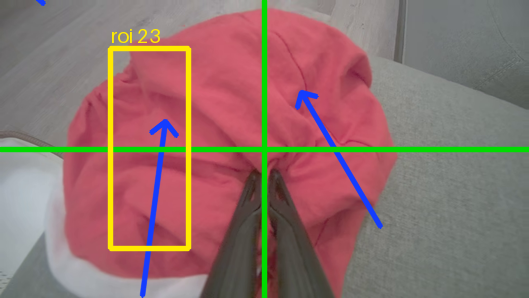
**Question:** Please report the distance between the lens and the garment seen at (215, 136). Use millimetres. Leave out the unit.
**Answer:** 98

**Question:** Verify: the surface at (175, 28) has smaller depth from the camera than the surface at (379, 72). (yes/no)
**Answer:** no

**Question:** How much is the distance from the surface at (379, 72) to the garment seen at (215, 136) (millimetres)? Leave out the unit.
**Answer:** 152

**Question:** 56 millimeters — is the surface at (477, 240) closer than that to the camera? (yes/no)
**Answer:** no

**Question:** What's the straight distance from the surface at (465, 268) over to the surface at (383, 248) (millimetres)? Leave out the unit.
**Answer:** 44

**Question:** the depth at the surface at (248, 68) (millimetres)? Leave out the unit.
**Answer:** 95

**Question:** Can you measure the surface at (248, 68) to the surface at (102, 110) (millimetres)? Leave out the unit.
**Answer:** 102

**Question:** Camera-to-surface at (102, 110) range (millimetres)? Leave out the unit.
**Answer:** 126

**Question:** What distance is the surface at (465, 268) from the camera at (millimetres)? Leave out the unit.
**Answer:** 98

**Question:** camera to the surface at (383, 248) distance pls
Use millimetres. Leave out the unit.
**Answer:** 103

